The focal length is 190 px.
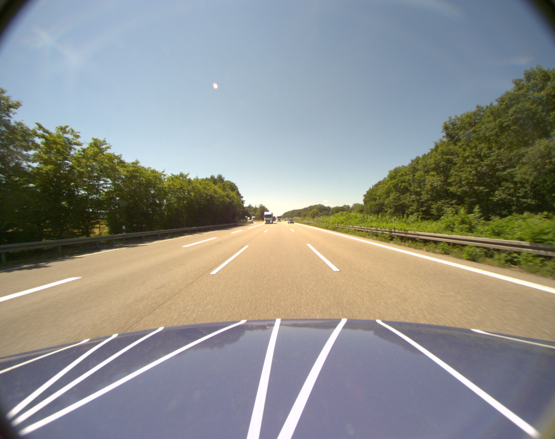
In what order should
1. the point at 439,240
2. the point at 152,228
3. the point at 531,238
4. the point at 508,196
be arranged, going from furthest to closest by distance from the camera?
the point at 508,196, the point at 152,228, the point at 439,240, the point at 531,238

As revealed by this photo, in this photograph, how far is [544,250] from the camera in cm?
490

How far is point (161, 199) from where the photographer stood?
2123cm

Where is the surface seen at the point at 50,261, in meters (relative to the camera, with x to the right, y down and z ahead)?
(-10.29, 1.81, 8.78)

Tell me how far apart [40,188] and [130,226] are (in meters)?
8.25

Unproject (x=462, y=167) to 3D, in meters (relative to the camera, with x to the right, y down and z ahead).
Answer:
(29.49, -8.64, 31.30)

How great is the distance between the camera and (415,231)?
33.1ft

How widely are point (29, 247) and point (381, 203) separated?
84.4m

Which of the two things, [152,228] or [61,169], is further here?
[152,228]

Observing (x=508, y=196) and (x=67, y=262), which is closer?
(x=67, y=262)

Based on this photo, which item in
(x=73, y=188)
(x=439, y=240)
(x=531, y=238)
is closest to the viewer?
(x=531, y=238)

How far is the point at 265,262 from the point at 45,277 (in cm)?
711

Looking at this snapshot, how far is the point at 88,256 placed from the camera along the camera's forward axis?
1007 cm

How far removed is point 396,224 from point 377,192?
5488cm

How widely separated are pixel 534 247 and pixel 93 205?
21163 mm

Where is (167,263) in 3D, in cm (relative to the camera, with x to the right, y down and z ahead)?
(-446, 168, 780)

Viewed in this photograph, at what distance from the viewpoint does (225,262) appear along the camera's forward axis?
7689 millimetres

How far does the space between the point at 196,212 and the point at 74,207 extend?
18.7 m

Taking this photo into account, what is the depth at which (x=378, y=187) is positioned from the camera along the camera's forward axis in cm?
7395

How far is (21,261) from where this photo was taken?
9878 millimetres

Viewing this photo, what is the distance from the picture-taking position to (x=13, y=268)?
25.9 ft

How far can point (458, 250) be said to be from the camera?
7449mm
